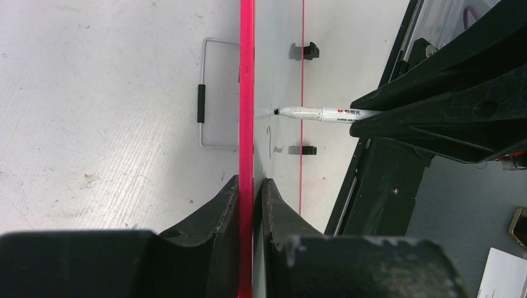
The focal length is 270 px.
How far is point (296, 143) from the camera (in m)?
0.422
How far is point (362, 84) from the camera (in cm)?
46.1
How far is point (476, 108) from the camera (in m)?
0.125
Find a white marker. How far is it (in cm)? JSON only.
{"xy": [322, 114], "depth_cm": 17.9}
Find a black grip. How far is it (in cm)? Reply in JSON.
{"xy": [202, 85], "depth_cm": 37.3}
